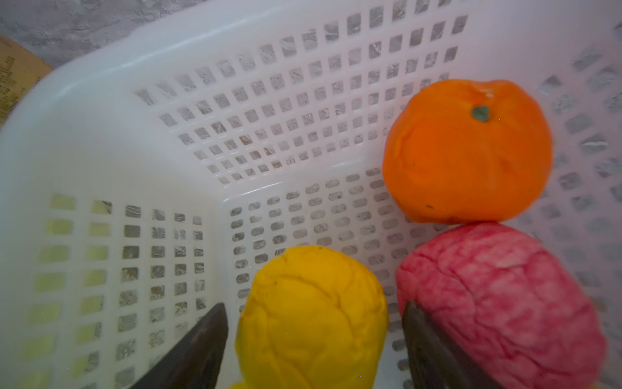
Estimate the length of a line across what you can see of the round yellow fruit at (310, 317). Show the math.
Real size: about 6.2 cm
Opposite edges: (240, 317), (388, 317)
Size in pixels = 388 - 240 = 148 px
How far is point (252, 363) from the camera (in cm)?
8.3
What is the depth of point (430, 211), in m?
0.110
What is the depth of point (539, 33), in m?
0.102
